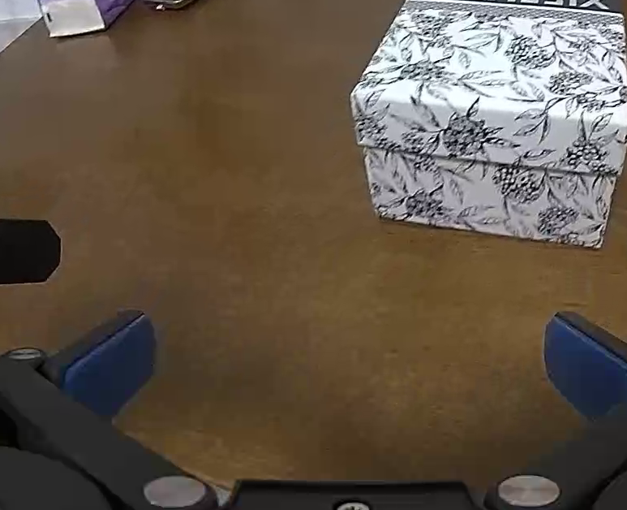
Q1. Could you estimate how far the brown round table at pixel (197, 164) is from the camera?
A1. approx. 45.6 centimeters

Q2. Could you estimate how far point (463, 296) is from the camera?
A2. approx. 34.3 centimeters

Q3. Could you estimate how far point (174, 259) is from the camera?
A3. approx. 39.4 centimeters

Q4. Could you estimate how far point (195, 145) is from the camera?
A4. approx. 47.3 centimeters

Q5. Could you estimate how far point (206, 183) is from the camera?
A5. approx. 44.2 centimeters

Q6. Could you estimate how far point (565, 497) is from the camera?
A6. approx. 5.8 centimeters

